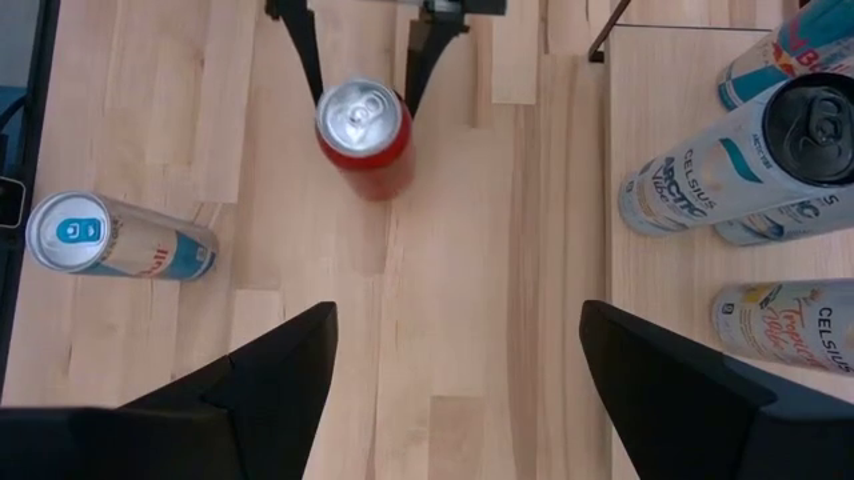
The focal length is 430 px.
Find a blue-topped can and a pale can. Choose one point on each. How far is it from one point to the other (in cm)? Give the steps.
Blue-topped can: at (807, 47), depth ≈ 27.0 cm
Pale can: at (783, 320), depth ≈ 26.4 cm
Gap in the image plane ≈ 17.3 cm
Depth gap = 27.0 - 26.4 = 0.6 cm
Distance = √(gap in the image plane² + depth gap²) = √(17.3² + 0.6²) = 17.3 cm
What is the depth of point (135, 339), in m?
0.382
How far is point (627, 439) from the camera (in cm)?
8.7
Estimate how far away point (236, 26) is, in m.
0.417
